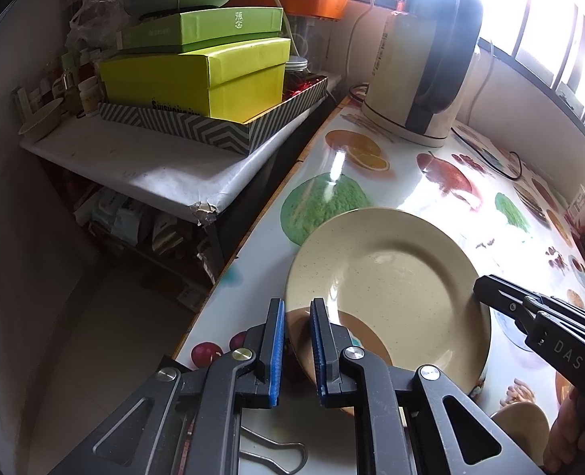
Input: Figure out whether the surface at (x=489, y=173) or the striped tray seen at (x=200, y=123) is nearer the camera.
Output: The striped tray seen at (x=200, y=123).
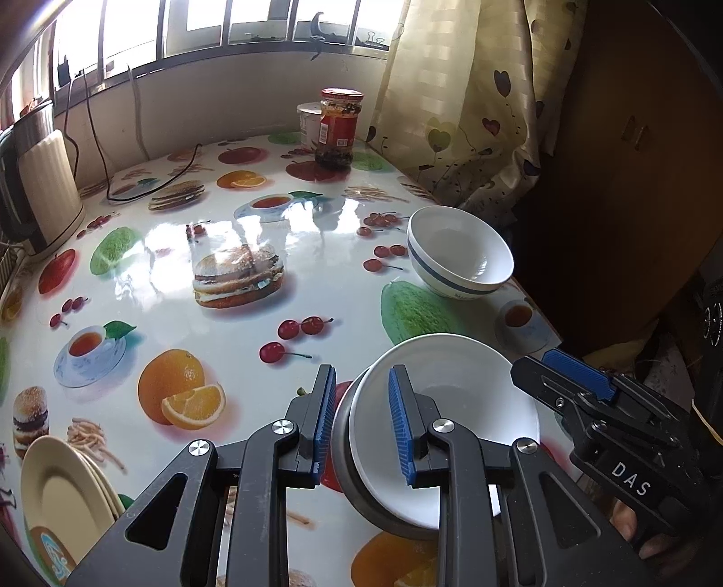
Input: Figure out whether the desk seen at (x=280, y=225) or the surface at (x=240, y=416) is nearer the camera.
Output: The surface at (x=240, y=416).
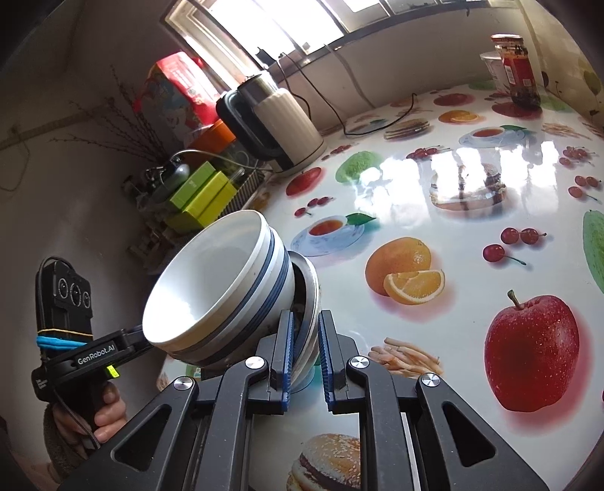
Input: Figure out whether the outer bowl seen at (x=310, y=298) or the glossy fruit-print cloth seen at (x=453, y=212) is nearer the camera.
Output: The outer bowl.
